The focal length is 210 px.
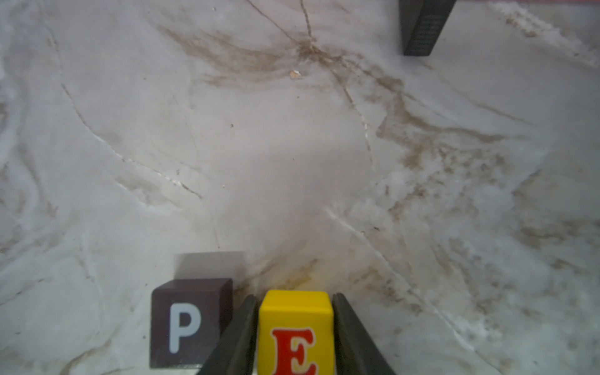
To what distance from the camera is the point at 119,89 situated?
0.115m

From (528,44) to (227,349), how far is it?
0.608 feet

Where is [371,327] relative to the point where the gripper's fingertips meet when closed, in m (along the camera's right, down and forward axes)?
(0.034, 0.010, 0.002)

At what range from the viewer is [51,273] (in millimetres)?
106

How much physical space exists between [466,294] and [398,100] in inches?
3.60

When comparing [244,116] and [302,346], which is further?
[244,116]

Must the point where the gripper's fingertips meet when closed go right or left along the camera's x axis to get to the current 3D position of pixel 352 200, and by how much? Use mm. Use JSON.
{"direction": "right", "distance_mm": 27}

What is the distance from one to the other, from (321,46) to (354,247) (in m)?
0.098

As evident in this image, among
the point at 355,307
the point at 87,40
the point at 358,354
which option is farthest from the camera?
the point at 87,40

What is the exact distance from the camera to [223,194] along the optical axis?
4.19 inches

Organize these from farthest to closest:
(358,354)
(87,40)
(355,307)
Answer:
(87,40), (355,307), (358,354)

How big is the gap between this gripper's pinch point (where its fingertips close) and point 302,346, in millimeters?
17

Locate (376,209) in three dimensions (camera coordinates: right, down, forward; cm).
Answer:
(3.9, 1.1, 10.2)

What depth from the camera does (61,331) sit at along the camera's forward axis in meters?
0.103

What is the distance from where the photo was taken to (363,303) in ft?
0.321

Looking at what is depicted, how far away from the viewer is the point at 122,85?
115 mm

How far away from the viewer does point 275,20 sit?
11.5cm

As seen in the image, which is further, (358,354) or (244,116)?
(244,116)

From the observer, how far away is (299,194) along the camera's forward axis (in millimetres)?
105

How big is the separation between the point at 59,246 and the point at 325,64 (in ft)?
0.533

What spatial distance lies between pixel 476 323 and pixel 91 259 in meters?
0.186

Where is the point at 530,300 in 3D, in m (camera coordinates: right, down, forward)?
(0.106, 0.048, 0.095)

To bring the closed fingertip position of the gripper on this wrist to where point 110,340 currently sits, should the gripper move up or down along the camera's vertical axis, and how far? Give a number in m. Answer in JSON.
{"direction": "down", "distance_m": 0.019}

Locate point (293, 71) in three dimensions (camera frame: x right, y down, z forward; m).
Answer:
(-0.001, -0.057, 0.112)

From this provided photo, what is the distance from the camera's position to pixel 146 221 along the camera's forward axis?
10.7 centimetres

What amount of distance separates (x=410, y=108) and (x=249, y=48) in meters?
0.090

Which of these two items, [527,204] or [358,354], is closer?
[358,354]
